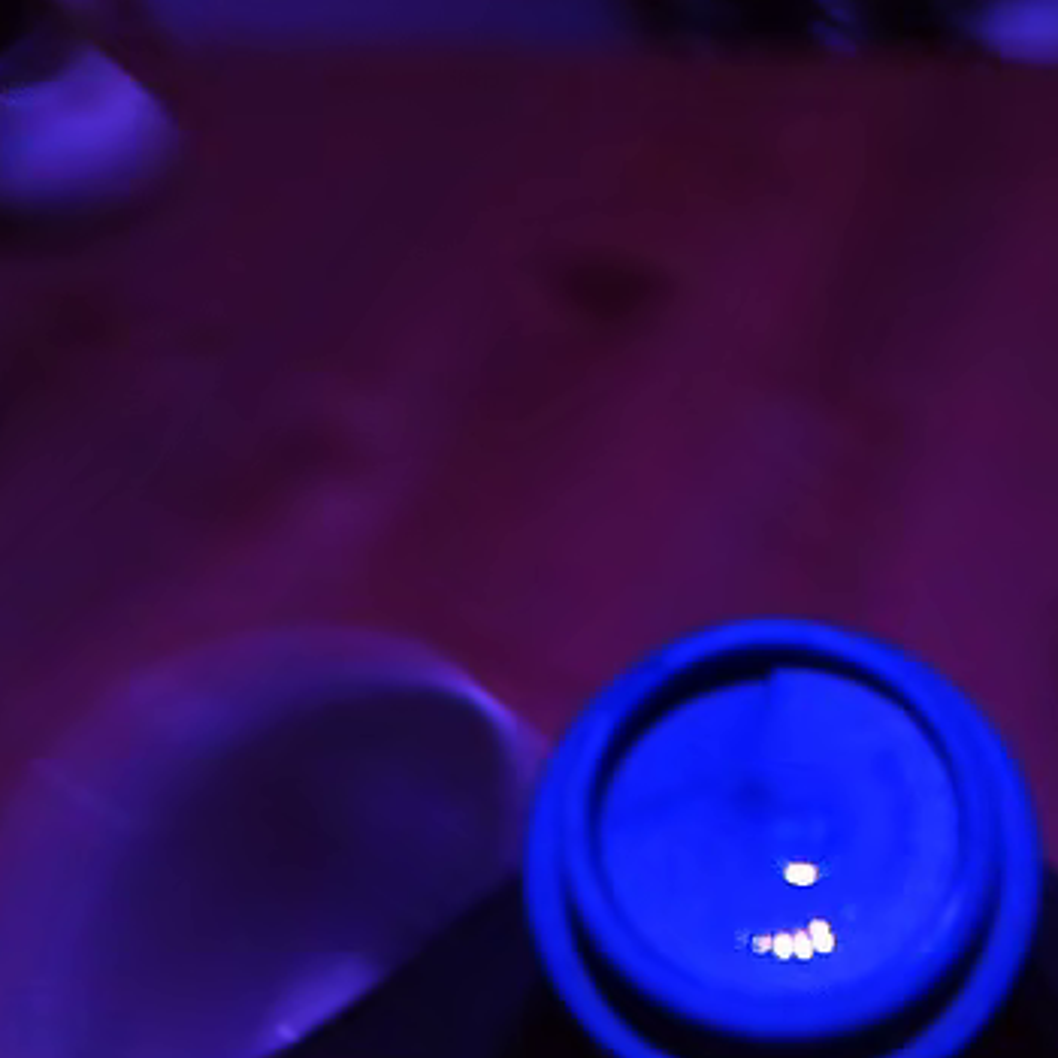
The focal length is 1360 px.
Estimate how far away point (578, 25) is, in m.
1.139
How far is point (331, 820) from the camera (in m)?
0.231
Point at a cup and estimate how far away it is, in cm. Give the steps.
Pixel: (781, 872)
Endpoints: (605, 695), (960, 1049)
Size in pixels = sqrt((960 - 605)**2 + (1049 - 695)**2) = 501 px
Physical size ~ 3.2 cm
Depth = focal length * physical size / size in pixels = 1360 * 3.2 / 501 = 8.7 cm
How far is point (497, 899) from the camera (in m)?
0.104
